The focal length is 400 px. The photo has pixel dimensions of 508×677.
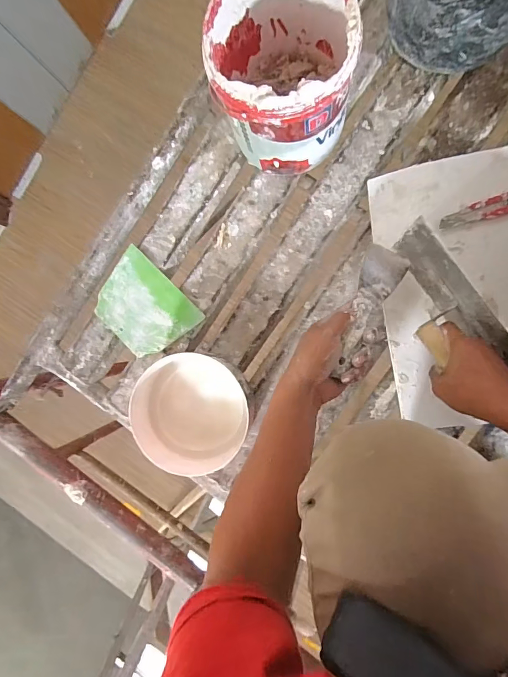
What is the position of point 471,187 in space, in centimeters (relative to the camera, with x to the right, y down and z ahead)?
(30.5, -21.2, 56.1)

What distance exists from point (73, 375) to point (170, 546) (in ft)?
1.060

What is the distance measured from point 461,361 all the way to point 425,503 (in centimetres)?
28.0

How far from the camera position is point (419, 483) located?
243mm

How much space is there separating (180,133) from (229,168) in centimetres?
10.0

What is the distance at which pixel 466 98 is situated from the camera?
0.588 metres

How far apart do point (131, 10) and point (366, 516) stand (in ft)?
9.265

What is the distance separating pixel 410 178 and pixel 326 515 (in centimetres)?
48.9

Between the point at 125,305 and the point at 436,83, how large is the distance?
58.5 centimetres

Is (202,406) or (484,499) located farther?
(202,406)

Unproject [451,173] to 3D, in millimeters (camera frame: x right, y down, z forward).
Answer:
(276, -231, 558)

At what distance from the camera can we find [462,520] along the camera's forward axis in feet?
0.754

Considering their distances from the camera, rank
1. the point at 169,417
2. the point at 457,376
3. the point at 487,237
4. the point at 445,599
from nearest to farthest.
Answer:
the point at 445,599 < the point at 457,376 < the point at 487,237 < the point at 169,417

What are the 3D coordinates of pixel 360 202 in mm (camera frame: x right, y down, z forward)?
(168, -214, 629)

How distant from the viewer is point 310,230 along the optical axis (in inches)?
24.59

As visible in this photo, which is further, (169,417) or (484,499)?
(169,417)

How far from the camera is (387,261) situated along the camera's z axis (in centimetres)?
53.5

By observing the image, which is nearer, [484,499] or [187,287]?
[484,499]

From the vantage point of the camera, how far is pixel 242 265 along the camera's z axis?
2.095 ft

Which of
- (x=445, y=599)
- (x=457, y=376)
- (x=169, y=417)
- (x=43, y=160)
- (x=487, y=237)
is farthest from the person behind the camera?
(x=43, y=160)

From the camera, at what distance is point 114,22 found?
85.00 inches

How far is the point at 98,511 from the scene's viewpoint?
0.657 meters

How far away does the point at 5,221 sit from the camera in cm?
226.8
